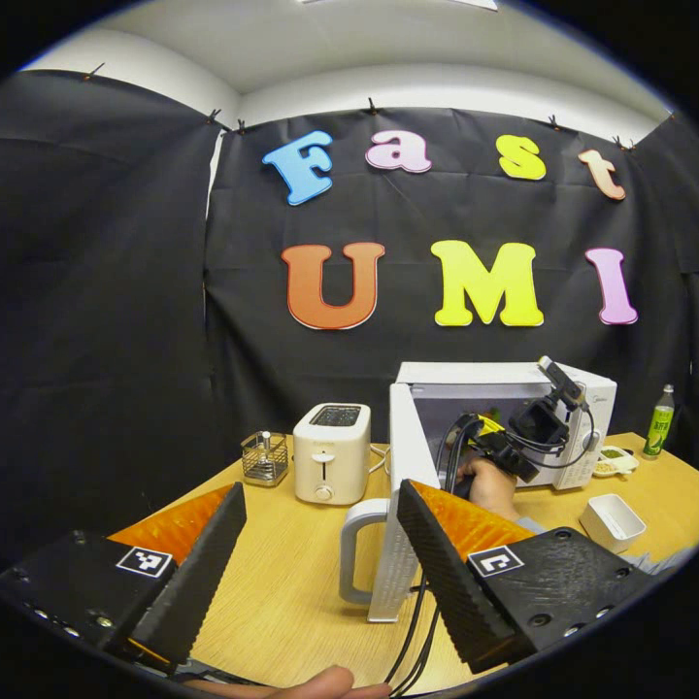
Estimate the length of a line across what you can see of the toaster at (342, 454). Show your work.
True span ≈ 12.5 cm
Endpoints: (293, 454), (369, 454)
Span in pixels = 369 - 293 = 76 px
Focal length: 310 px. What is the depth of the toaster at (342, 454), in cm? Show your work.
Distance = focal length × true span / span in pixels = 310 × 12.5 / 76 = 51.0 cm
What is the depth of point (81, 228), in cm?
52.6
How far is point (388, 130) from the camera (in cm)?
81.0
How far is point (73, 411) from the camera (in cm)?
54.3
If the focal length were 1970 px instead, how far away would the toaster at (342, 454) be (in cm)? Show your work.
Distance = focal length × true span / span in pixels = 1970 × 12.5 / 76 = 324.0 cm
